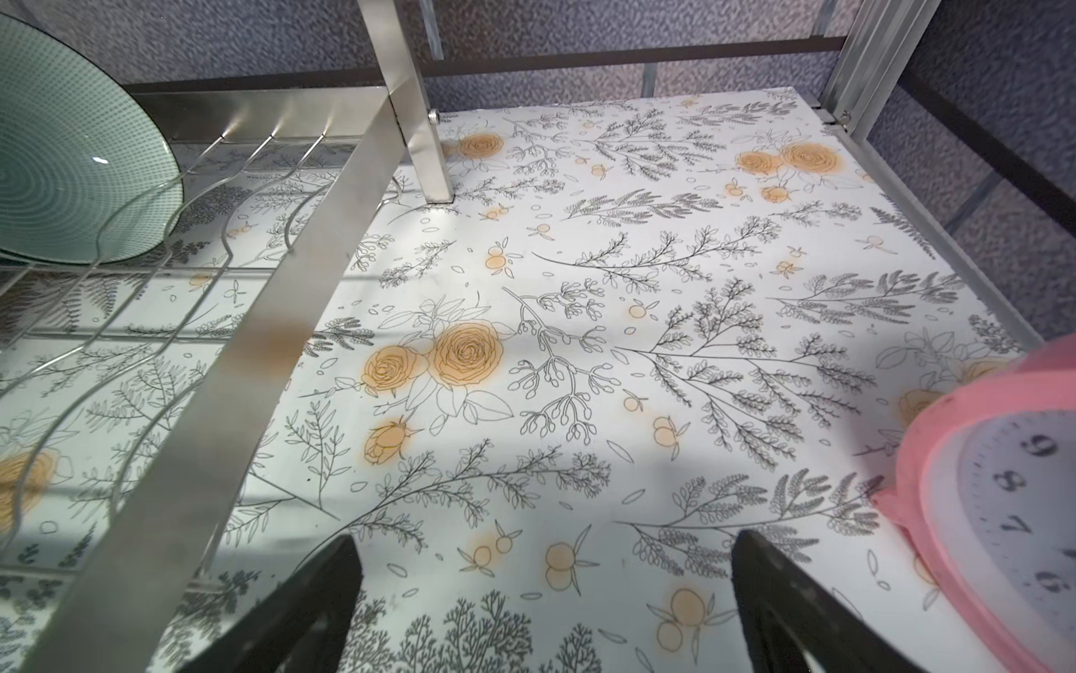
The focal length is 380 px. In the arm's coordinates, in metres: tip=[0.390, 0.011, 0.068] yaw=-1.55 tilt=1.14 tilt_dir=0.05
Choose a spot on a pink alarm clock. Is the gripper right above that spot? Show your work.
Pink alarm clock: at (989, 494)
Where the gripper would land: (554, 589)
Error right in the picture ~ 0.139 m
Error up in the picture ~ 0.019 m
Picture right, in the arm's axes = (cos(yaw), sin(yaw)) = (cos(-1.55), sin(-1.55)) = (0.021, -1.000)
Picture up, in the arm's axes = (-sin(yaw), cos(yaw)) = (1.000, 0.021)
Move = error right * picture right + error up * picture up = 0.139 * (0.021, -1.000) + 0.019 * (1.000, 0.021) = (0.022, -0.139) m
Goal = tip + move = (0.390, 0.011) + (0.022, -0.139) = (0.412, -0.128) m
Length of the move = sqrt(0.022**2 + (-0.139)**2) = 0.141 m
Lined up (within 0.02 m)? 0.141 >= 0.02, so no
